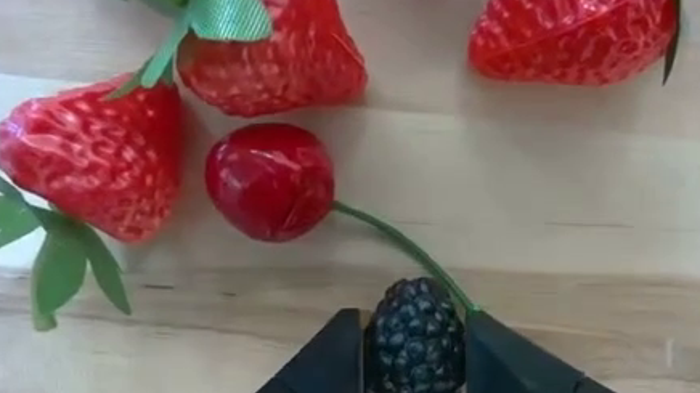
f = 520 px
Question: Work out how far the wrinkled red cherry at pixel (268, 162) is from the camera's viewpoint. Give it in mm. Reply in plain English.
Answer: Somewhere near 99 mm.

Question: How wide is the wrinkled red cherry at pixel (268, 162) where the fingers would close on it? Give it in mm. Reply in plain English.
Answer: My estimate is 25 mm.

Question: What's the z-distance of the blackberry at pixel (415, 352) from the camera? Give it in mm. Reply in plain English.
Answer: Roughly 98 mm.

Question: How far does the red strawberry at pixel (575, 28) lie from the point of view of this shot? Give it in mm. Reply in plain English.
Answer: It's 79 mm away.

